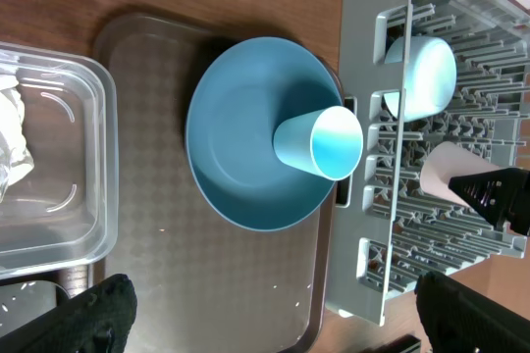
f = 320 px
If the jaws kept going straight ahead, would they pass within 1 inch of the light-blue cup at <300, 137>? (yes/no)
Answer:
No
Along the approach direction, how far must the gripper still advance to reach the plate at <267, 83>?
Answer:
Approx. 12.3 inches
Give me the depth of the light-blue cup at <300, 137>.
Answer:
Approx. 13.0 inches
